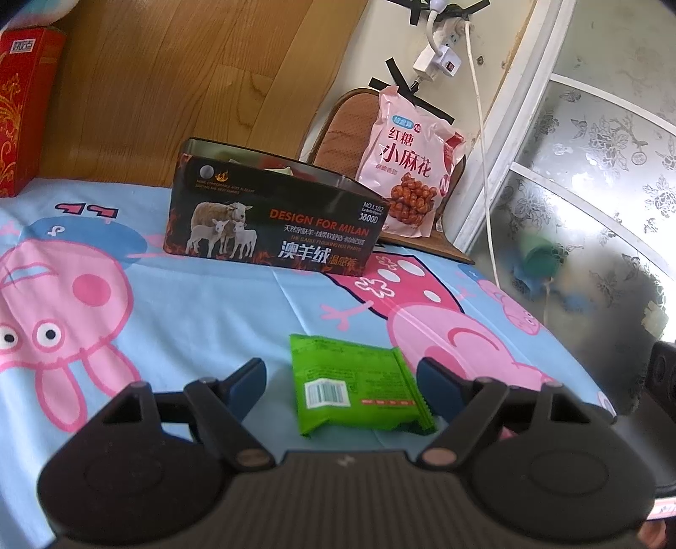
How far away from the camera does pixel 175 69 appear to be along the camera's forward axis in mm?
290

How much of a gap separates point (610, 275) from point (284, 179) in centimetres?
61.3

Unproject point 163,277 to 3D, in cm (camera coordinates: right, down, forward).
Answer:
(-12.9, -0.9, 19.7)

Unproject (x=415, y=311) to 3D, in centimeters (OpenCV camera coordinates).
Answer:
(6.8, 2.1, 30.3)

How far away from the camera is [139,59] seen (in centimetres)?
25.3

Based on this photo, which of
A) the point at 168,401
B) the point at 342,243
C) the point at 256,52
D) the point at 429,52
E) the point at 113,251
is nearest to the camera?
the point at 168,401

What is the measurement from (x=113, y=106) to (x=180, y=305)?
0.333 metres

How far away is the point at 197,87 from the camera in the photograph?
12.72 inches

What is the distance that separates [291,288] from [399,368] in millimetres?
114

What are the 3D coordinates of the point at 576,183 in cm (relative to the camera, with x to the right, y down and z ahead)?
(48.4, -22.5, 50.1)

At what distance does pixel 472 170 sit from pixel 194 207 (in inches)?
25.23

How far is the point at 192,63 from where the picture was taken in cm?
29.5

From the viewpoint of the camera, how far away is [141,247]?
0.709ft

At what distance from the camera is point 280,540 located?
0.037m

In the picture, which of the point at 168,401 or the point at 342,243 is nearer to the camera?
the point at 168,401

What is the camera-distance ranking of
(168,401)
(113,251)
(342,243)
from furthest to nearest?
(342,243), (113,251), (168,401)

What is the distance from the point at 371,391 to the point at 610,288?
1.932 ft

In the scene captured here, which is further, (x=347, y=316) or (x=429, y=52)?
(x=429, y=52)

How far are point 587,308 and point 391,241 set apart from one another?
0.439m

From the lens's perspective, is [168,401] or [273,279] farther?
[273,279]

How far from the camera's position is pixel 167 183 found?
0.377m

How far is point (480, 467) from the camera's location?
54 mm

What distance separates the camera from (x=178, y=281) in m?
0.202
